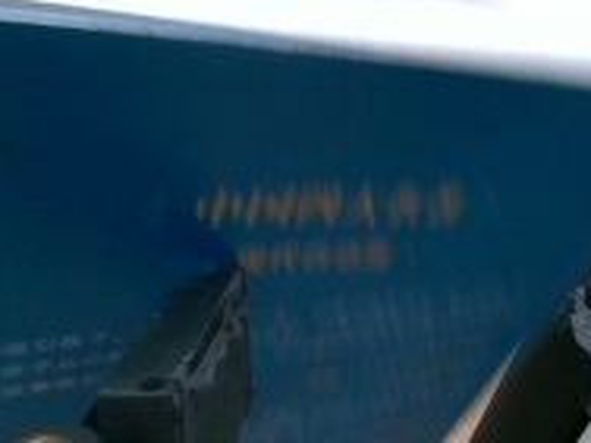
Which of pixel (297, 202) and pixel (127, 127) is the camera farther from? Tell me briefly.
Pixel (297, 202).
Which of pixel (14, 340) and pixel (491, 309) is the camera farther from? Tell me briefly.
Pixel (491, 309).
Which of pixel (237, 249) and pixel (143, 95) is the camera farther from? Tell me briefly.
Pixel (237, 249).
